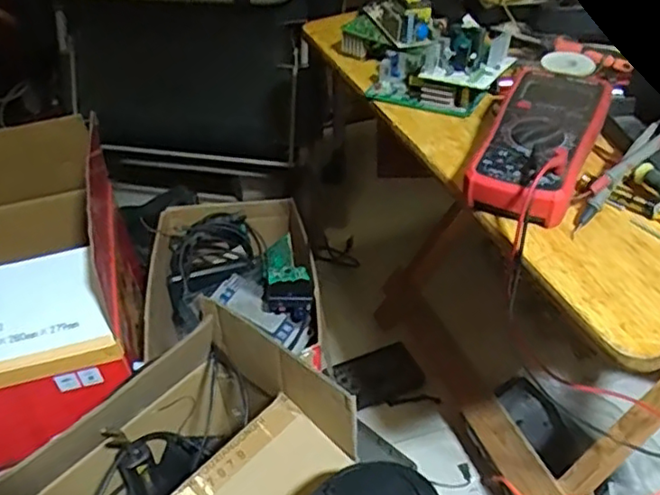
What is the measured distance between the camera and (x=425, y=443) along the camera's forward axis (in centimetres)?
97.0

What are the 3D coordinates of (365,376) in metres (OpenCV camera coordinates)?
(0.060, 0.220, 1.069)

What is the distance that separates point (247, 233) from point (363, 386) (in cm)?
34.5

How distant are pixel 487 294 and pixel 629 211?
0.590 meters

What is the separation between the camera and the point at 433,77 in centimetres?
64.7

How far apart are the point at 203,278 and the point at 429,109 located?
56.6 centimetres

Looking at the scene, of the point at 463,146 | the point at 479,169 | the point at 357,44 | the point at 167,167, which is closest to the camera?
the point at 479,169

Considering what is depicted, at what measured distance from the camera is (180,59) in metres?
1.105

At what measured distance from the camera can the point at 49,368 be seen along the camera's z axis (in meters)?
0.802

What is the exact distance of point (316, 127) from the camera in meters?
1.200

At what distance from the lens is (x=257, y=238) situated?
3.846 feet

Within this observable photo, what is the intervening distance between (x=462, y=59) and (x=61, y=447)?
567mm

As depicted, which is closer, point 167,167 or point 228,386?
point 228,386

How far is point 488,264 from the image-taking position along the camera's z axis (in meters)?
1.087

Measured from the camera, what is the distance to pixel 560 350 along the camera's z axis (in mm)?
1132

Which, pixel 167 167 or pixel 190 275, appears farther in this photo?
pixel 167 167

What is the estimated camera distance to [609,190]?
1.703 feet

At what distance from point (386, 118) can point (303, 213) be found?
61.5cm

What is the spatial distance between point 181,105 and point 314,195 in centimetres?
31.0

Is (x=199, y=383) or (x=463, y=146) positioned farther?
(x=199, y=383)

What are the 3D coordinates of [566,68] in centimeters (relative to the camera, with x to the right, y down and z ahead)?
(23.8, -18.0, 62.7)

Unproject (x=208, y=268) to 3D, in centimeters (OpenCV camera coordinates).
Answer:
(-21.7, 3.8, 111.2)

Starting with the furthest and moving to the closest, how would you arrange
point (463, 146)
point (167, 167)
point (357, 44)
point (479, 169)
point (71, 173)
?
point (167, 167), point (71, 173), point (357, 44), point (463, 146), point (479, 169)
